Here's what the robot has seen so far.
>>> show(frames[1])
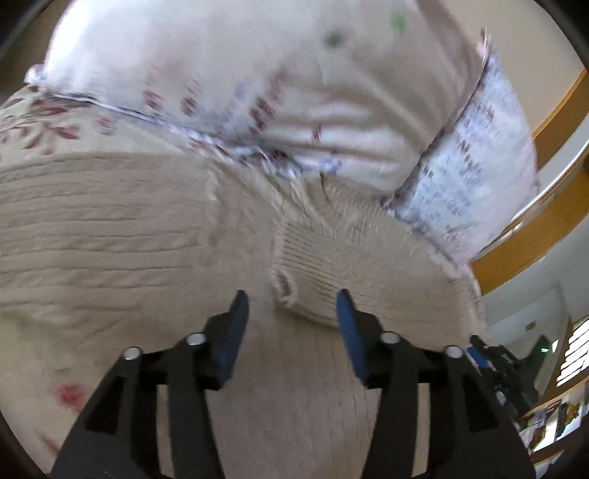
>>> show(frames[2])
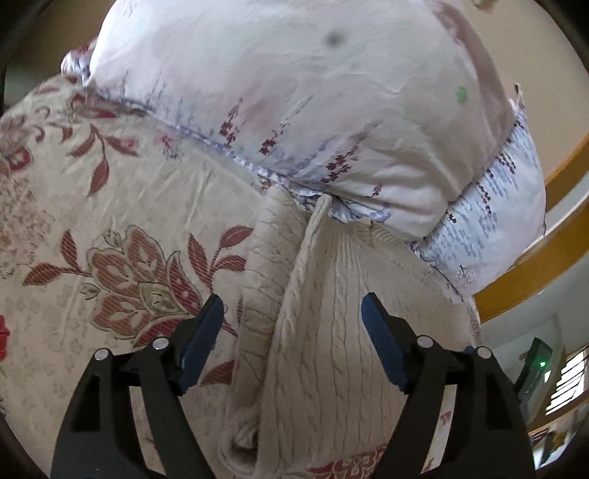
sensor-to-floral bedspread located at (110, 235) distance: 4.2 inches
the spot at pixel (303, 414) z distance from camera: 4.5 inches
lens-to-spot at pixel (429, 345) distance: 2.7 inches
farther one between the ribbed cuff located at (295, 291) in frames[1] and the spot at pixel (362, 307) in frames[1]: The spot at pixel (362, 307) in frames[1]
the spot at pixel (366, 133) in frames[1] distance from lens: 8.0 inches
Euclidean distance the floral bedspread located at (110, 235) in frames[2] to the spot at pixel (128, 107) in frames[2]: 5.9 inches
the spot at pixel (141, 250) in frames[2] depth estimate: 4.6 inches
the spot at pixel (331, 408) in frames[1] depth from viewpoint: 4.4 inches
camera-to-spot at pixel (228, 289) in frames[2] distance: 5.7 inches
